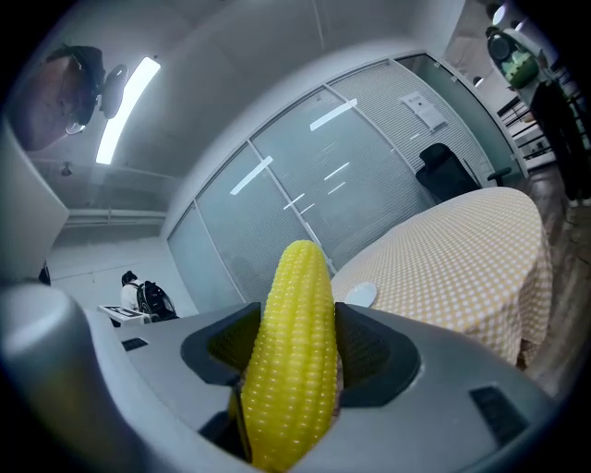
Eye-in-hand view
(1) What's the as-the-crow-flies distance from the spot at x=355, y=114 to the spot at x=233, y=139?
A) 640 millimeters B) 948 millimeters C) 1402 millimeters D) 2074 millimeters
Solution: C
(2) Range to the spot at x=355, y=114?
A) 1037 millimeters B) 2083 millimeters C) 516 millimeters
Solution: A
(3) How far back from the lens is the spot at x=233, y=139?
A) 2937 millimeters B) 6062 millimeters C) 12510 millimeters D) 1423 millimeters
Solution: D
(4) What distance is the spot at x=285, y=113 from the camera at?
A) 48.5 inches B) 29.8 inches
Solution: A
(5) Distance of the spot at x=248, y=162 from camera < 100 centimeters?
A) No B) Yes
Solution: A
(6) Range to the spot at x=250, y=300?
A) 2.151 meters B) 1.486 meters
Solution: B
